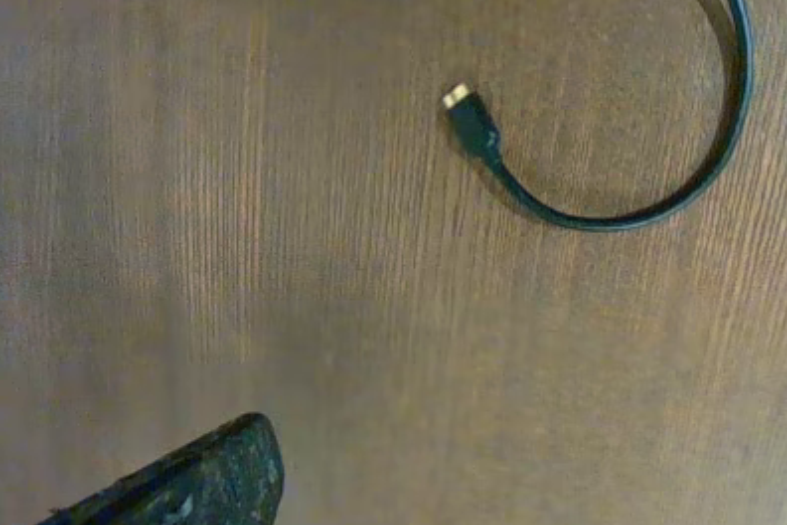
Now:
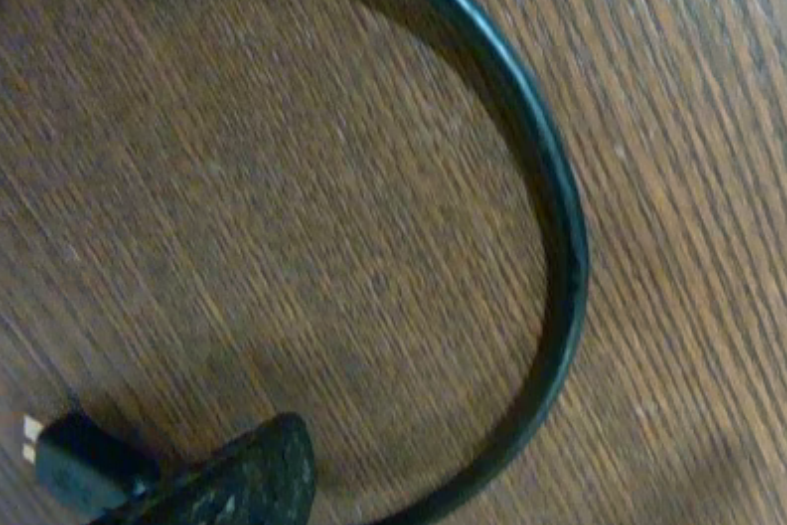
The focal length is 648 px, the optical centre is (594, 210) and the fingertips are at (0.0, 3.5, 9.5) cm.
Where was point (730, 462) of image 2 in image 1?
[719, 283]
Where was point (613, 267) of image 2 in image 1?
[729, 177]
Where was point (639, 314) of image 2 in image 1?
[725, 204]
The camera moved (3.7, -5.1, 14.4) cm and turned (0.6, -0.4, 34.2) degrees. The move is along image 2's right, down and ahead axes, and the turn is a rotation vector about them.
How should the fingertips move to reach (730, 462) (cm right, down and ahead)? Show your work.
Same point in image 1: (719, 283)
Lens distortion: small
Corrected for the turn = (719, 283) rotated by (-0.6, 0.4, -34.2) degrees = (745, 205)
Disparity in y = 205 - 462 = -257 px
Pixels from centre = 205 - 210 = -5 px
Depth = (focal length * move down - pixels from centre * move ahead) / disparity = (648 * (-5.1) - (-5) * 14.4) / (-257) = (-3304.8 - (-72)) / (-257) = -3232.8 / (-257) = 12.6 cm
Right of the camera = (x - centre x) * depth / focal length = (730 - 594) * 12.6 / 648 = 2.6 cm
Down from the camera = (y - centre y) * depth / focal length = (462 - 210) * 12.6 / 648 = 4.9 cm
Offset = (right, down, depth) - fingertips = (2.6, 4.9, 12.6) - (0.0, 3.5, 9.5) = (2.6, 1.4, 3.1) cm
Would closing now pinch that exact spot? no
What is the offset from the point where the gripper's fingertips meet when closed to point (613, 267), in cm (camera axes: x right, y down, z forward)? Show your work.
Same point in image 1: (729, 177)
Lens distortion: small
Corrected for the turn = (729, 177) rotated by (-0.6, 0.4, -34.2) degrees = (693, 112)
Disparity in y = 112 - 267 = -155 px
Pixels from centre = 112 - 210 = -98 px
Depth = (focal length * move down - pixels from centre * move ahead) / disparity = (648 * (-5.1) - (-98) * 14.4) / (-155) = (-3304.8 - (-1411.2)) / (-155) = -1893.6 / (-155) = 12.2 cm
Right of the camera = (x - centre x) * depth / focal length = (613 - 594) * 12.2 / 648 = 0.4 cm
Down from the camera = (y - centre y) * depth / focal length = (267 - 210) * 12.2 / 648 = 1.1 cm
Offset = (right, down, depth) - fingertips = (0.4, 1.1, 12.2) - (0.0, 3.5, 9.5) = (0.4, -2.4, 2.7) cm
Would closing now pinch that exact spot? no
